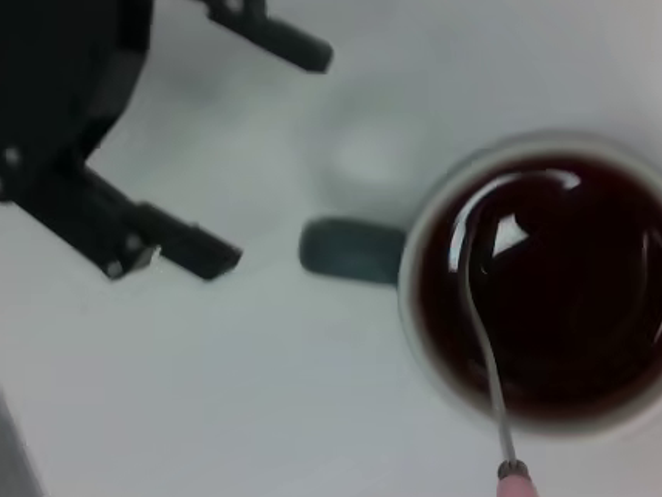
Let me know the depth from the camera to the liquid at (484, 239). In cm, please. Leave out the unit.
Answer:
30
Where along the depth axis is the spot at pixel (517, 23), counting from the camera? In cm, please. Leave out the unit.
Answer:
33
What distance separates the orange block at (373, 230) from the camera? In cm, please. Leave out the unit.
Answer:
No orange block visible
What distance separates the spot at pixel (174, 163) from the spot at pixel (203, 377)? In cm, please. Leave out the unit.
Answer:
8
